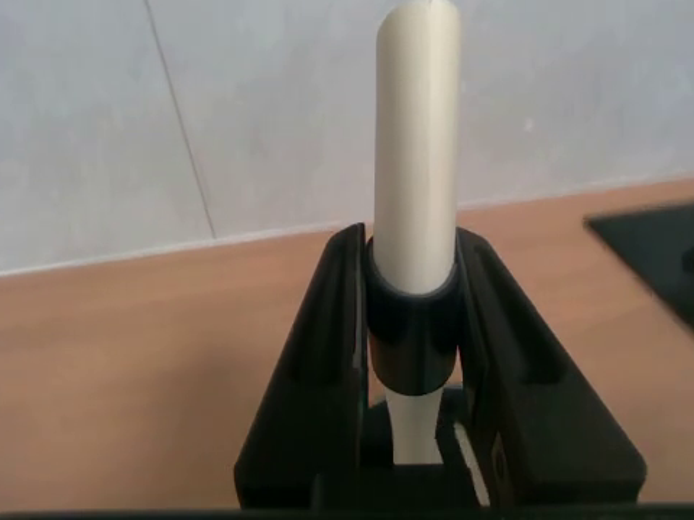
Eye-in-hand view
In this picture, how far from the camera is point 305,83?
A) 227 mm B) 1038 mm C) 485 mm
C
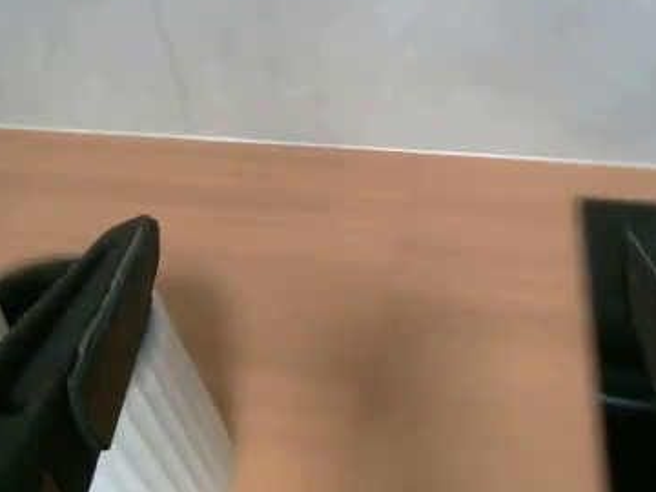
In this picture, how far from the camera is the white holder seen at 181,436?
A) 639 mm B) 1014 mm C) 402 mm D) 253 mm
C
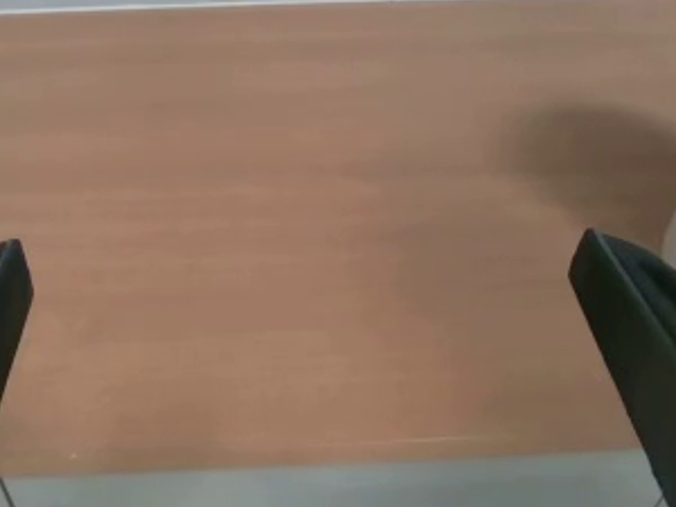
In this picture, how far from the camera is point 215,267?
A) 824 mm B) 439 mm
B
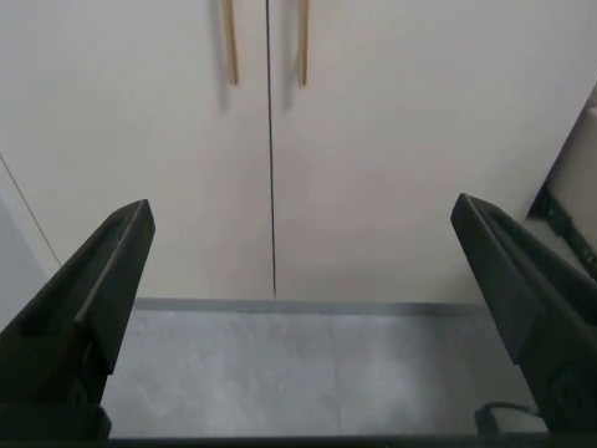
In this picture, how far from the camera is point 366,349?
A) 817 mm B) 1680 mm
A
